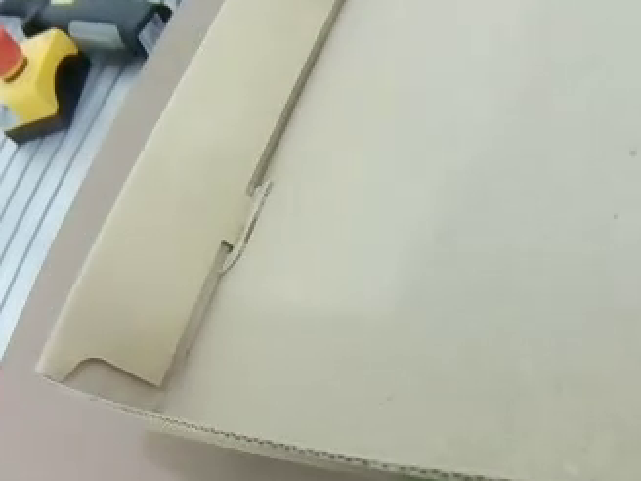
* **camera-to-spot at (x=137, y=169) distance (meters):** 0.233
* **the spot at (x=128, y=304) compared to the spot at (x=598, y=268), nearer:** spot at (x=598, y=268)
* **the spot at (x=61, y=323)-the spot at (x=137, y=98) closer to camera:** spot at (x=61, y=323)
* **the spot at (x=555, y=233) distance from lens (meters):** 0.133
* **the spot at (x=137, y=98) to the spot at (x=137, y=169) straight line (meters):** 0.159
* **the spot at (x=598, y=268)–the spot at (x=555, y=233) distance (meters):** 0.015
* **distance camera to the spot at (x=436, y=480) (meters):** 0.117
